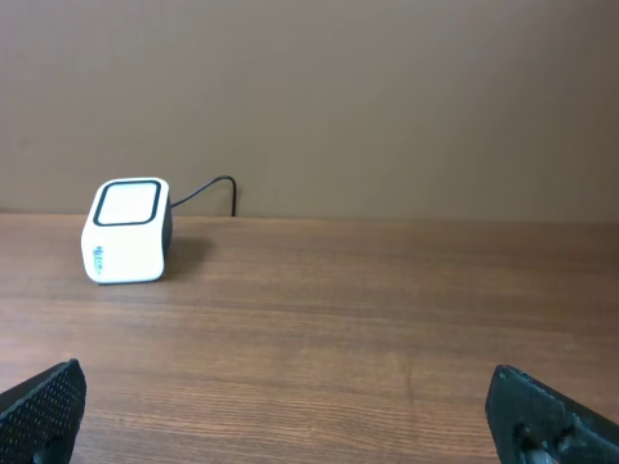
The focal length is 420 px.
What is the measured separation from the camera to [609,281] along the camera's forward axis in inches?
19.10

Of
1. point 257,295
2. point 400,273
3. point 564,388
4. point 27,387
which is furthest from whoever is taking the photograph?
point 400,273

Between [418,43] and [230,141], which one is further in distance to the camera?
[230,141]

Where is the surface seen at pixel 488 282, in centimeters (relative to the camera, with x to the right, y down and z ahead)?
(20.0, 5.7, 48.2)

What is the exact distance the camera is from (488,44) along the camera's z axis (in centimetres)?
52.8

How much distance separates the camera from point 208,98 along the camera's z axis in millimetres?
569

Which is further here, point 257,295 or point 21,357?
point 257,295

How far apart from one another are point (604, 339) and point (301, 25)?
473 millimetres

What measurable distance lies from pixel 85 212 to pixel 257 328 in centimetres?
42.1

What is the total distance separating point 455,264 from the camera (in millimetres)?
517

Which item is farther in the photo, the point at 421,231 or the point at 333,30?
the point at 421,231

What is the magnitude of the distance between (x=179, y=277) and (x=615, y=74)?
0.59m

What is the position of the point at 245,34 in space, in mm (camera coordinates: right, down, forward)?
(-82, -254, 531)

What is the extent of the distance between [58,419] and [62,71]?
2.028 ft

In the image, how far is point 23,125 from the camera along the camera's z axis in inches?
23.41

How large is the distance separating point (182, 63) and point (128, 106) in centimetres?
10.3

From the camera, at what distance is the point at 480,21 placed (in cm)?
51.6

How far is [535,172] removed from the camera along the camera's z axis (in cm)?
59.9

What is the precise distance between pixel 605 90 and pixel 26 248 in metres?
0.79

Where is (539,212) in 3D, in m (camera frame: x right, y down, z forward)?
(0.335, -0.029, 0.627)

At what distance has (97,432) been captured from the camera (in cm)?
29.4

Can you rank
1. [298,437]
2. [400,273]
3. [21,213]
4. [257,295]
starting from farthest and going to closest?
1. [21,213]
2. [400,273]
3. [257,295]
4. [298,437]

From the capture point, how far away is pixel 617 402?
1.081 feet
